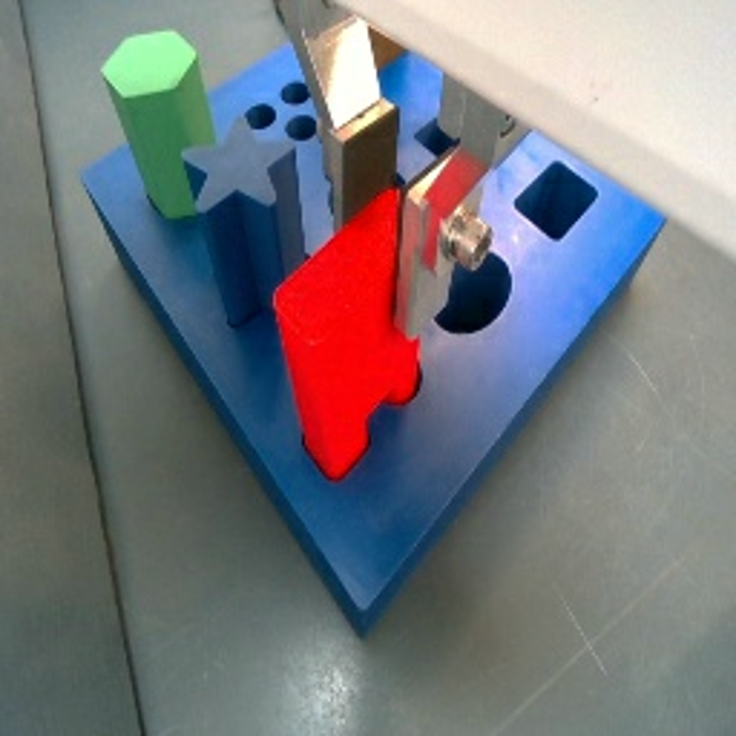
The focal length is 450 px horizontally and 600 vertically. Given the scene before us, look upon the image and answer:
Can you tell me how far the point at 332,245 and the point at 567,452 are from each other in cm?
15.7

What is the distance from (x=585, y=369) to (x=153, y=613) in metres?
0.238

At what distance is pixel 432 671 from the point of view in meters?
0.189

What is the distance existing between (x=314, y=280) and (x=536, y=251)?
0.129 m

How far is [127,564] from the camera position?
20.8cm

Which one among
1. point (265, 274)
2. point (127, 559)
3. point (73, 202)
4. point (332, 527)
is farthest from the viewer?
point (73, 202)

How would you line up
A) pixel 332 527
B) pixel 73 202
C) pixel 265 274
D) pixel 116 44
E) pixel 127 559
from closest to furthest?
pixel 332 527 < pixel 265 274 < pixel 127 559 < pixel 73 202 < pixel 116 44

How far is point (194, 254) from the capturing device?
219 mm

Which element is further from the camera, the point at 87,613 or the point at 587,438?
the point at 587,438

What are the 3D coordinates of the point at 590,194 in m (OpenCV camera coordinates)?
(0.124, -0.071, 0.239)

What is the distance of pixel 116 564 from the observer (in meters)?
0.208

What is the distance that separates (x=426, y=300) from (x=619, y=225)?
0.461 feet

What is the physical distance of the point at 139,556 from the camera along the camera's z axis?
20.9 centimetres

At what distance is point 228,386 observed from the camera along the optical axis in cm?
18.9

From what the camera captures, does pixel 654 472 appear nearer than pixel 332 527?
No

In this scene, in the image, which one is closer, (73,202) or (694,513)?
(694,513)

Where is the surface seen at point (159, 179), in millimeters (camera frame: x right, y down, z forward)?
(-97, -70, 216)

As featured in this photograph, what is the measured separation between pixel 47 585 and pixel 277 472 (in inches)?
3.96

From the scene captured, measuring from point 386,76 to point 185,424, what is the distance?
0.207m

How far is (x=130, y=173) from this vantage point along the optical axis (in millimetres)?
244

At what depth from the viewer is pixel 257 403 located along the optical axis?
0.186m

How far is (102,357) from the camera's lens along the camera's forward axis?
0.254m

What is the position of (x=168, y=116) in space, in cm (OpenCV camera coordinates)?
(-8.4, -8.4, 19.6)
